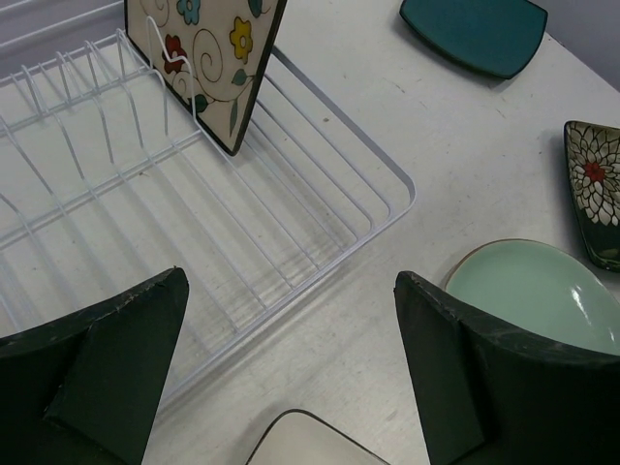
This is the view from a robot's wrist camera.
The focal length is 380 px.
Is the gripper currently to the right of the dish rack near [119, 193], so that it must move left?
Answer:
Yes
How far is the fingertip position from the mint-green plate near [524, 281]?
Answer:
0.330 metres
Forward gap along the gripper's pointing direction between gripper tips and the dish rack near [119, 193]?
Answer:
0.179 metres
